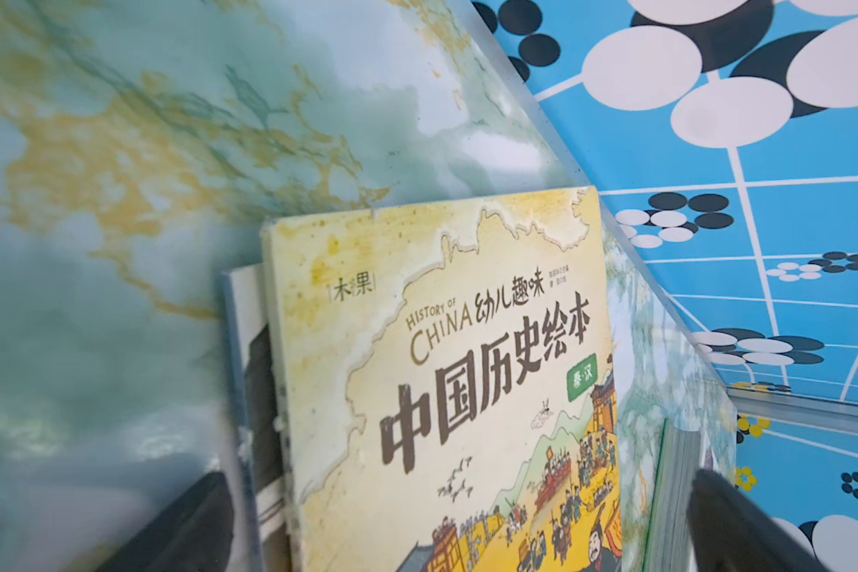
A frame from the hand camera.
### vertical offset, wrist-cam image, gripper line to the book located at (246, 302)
3.2 centimeters up

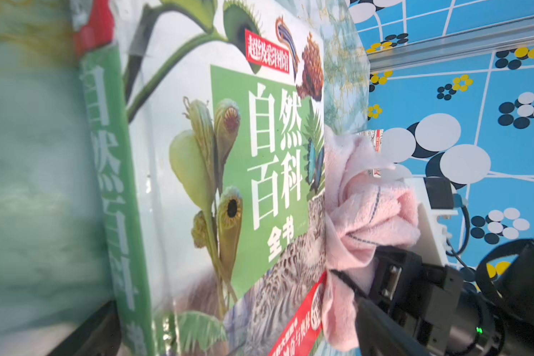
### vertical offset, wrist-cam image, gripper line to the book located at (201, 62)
8.3 centimeters up

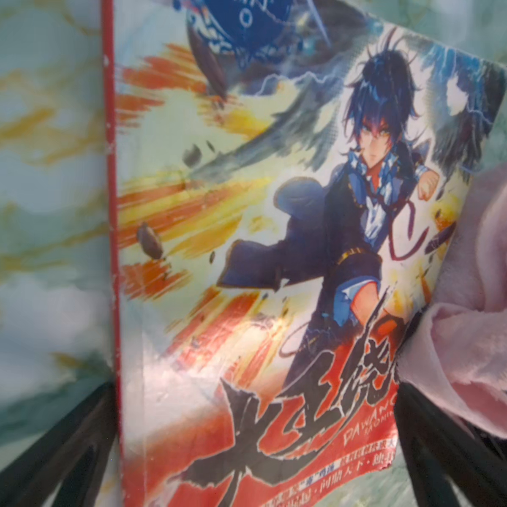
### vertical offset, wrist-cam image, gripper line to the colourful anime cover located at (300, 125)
7.7 centimeters up

